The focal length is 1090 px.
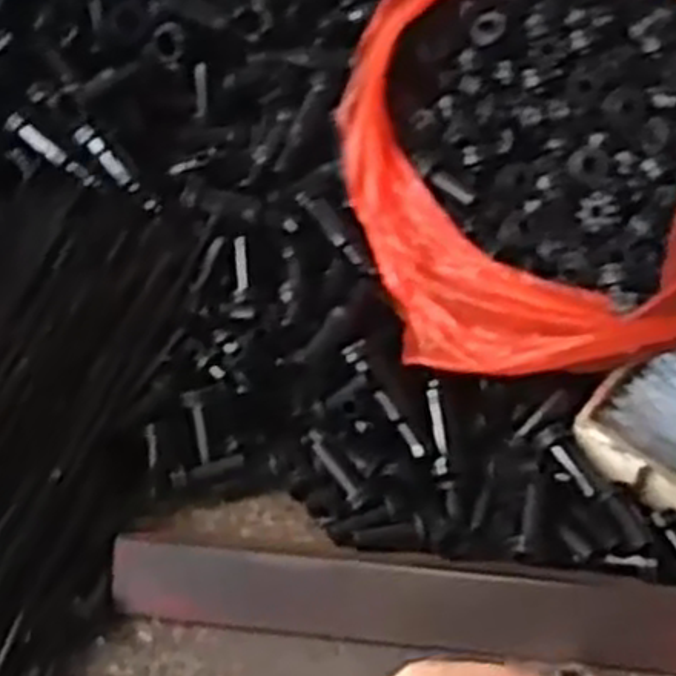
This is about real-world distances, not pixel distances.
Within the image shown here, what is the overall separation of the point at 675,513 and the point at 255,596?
20.0 cm

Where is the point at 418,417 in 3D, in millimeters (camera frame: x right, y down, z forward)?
(39, 40, 558)

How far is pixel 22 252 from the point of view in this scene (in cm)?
56.4

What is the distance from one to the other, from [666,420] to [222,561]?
0.767 feet

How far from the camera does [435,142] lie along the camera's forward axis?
595 millimetres

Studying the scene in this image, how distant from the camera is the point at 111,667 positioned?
0.49 meters

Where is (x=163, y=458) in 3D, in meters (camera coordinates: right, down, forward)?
(-0.089, 0.062, 0.549)

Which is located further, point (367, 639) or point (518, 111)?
point (518, 111)

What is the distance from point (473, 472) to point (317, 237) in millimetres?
158

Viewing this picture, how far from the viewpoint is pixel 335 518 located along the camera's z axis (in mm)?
538

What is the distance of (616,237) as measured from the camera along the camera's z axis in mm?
558

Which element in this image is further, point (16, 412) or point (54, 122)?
point (54, 122)

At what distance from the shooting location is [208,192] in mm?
612

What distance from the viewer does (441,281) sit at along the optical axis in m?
0.56

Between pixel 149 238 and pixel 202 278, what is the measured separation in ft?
0.12

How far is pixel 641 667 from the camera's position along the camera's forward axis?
1.675 feet

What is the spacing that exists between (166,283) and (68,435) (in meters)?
0.10

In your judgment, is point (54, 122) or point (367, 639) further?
point (54, 122)

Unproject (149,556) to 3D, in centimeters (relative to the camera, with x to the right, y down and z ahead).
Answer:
(-8.9, 10.3, 50.4)

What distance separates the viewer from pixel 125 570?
19.87 inches

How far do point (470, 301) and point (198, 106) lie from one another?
0.23 m
